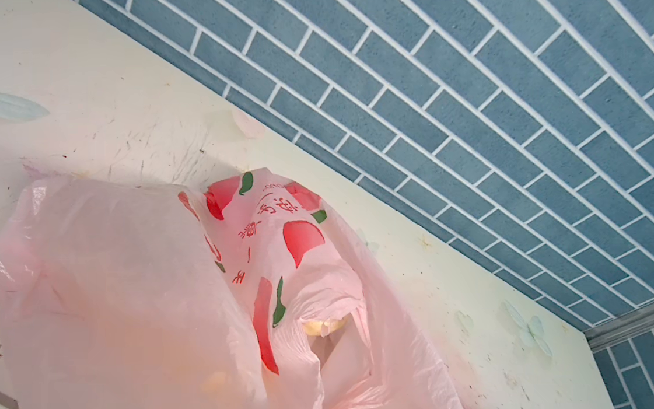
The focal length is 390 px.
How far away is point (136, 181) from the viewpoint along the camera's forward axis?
1.286ft

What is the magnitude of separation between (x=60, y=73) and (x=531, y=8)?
21.07 inches

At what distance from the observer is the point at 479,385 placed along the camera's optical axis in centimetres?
53.4

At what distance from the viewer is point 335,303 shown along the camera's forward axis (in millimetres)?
264

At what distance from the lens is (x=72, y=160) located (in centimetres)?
36.0

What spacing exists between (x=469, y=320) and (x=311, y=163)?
33.4 cm

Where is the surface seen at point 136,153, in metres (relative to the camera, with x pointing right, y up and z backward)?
(-0.207, 0.050, -0.417)

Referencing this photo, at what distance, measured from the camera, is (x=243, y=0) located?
1.739 ft

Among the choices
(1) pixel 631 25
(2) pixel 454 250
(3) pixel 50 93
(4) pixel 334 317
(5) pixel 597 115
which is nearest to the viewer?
(4) pixel 334 317

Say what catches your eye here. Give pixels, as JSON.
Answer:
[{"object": "pale-pink plastic bag", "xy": [156, 353]}]

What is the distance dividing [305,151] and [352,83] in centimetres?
10.9

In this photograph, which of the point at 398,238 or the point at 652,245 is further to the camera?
the point at 652,245

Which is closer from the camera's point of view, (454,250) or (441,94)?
(441,94)

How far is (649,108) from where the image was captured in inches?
23.26

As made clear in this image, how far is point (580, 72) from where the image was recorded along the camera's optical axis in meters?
0.567

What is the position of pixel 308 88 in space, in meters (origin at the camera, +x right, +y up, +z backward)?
(-0.032, 0.148, -0.593)

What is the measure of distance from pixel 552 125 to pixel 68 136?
24.07 inches

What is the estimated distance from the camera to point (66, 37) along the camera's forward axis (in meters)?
0.461
